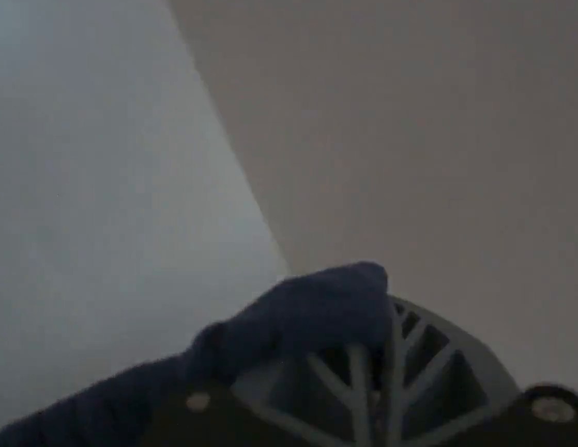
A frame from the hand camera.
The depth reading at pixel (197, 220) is 51.5 cm.
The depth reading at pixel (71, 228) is 46.2 cm.
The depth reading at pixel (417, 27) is 22.3 cm.
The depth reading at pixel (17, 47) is 42.2 cm.
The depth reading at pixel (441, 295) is 33.3 cm.
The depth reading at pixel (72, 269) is 46.7 cm.
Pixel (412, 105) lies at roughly 25.5 cm from the camera.
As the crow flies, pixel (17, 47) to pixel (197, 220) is 22.0 cm.
